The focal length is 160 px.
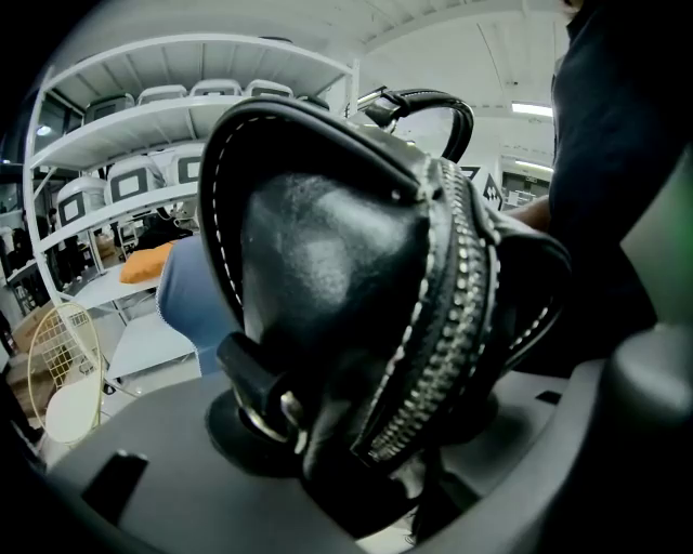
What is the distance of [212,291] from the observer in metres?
0.495

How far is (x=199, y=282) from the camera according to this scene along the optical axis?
453 mm
